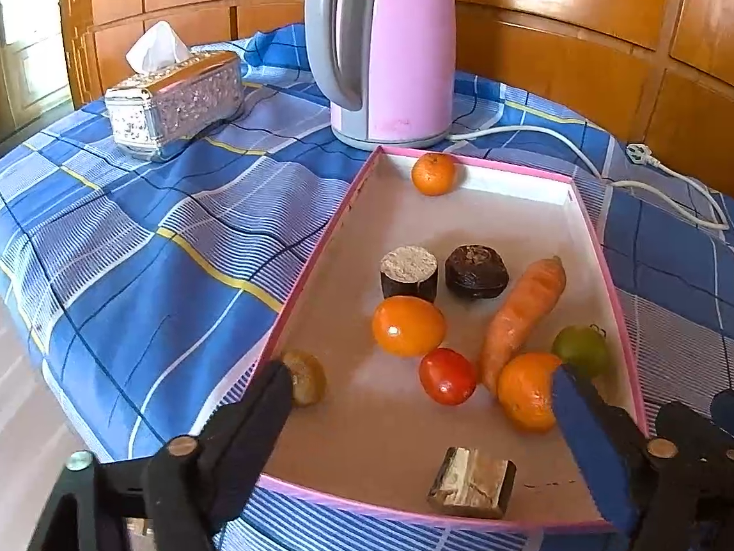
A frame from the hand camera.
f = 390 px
Width of the small mandarin please. Use a full sentence.
Answer:
For the small mandarin, the width is 0.037 meters.
Please tell me the depth of the pink kettle as seen from the camera. Use a full sentence.
Answer:
From where the picture was taken, the pink kettle is about 0.326 meters away.
Depth estimate for the green tomato at pixel column 581, row 350, please. Use a full sentence.
Answer:
The range from the camera to the green tomato at pixel column 581, row 350 is 0.193 meters.
which one closer to camera, the dark block or the silver tissue box? Use a full sentence.
Answer:
Of the dark block and the silver tissue box, the lower depth value goes to the dark block.
Say the depth of the red tomato at pixel column 448, row 375. Use a full sentence.
Answer:
Seen from the camera, the red tomato at pixel column 448, row 375 lies at a depth of 0.181 meters.
Distance between the green tomato at pixel column 581, row 350 and the carrot at pixel column 523, row 315 please
Use a full sentence.
Answer:
The distance separating the green tomato at pixel column 581, row 350 and the carrot is roughly 0.039 meters.
Between the red tomato at pixel column 448, row 375 and the pink kettle at pixel column 386, row 35, what's the distance? Use a full sentence.
Answer:
A straight line from the red tomato at pixel column 448, row 375 to the pink kettle would be 0.305 meters long.
How wide should I open the fingers to get around the red tomato at pixel column 448, row 375? Use a full sentence.
Answer:
From the image, the width of the red tomato at pixel column 448, row 375 is estimated at 0.030 meters.
